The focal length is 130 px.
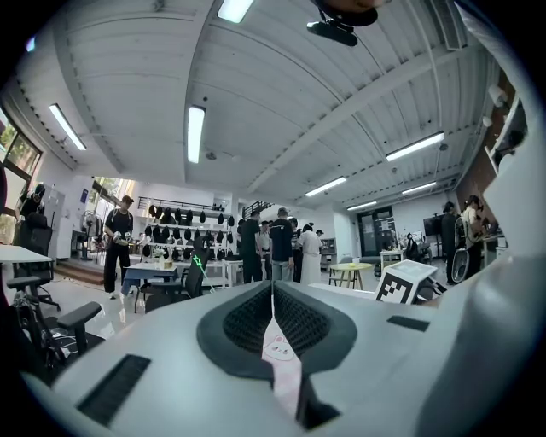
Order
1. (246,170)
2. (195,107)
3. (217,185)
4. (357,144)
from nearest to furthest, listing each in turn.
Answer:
(195,107)
(357,144)
(246,170)
(217,185)

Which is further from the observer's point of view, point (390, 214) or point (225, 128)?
point (390, 214)

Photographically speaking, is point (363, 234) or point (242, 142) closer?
point (242, 142)

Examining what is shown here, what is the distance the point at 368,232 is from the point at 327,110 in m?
5.161

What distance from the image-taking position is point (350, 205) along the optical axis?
5126mm

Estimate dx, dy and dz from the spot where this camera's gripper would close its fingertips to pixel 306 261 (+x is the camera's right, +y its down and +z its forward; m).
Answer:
(0.646, 0.754, 2.200)

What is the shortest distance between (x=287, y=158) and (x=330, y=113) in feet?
3.881

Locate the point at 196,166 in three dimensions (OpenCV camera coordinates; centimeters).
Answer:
(-187.2, -131.5, 282.8)

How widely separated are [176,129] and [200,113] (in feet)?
3.118

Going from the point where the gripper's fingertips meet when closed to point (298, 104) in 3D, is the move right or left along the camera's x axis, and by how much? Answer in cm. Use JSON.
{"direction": "right", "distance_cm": 37.3}

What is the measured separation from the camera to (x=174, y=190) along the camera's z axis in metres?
6.497

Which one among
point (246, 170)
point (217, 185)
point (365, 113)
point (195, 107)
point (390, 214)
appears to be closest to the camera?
point (195, 107)

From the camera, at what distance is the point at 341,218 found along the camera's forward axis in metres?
4.963

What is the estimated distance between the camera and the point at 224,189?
152.51 inches

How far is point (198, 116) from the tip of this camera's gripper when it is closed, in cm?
197.5

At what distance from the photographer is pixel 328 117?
5.249 ft

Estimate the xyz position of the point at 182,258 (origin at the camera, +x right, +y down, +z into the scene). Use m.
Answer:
(-2.047, 0.906, 2.541)

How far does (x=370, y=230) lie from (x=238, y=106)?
6.124m

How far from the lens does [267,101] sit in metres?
1.443

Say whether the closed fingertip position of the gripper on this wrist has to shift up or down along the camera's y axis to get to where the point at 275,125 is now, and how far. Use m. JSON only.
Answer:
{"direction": "up", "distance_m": 1.617}

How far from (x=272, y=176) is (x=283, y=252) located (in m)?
2.317

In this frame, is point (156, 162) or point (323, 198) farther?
point (323, 198)

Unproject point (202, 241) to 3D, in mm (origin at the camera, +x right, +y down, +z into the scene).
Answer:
(-709, 240, 1223)

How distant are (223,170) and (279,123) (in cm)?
191.6

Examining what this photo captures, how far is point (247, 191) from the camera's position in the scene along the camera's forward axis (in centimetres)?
419.8

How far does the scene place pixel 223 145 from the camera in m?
2.286

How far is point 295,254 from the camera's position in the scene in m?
2.599
